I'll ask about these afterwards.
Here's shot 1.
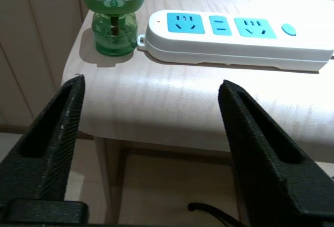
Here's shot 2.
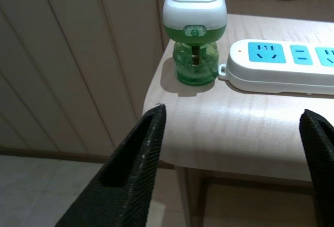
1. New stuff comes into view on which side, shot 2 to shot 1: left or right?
right
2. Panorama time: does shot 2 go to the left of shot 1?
yes
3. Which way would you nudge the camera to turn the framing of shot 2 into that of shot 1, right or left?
right
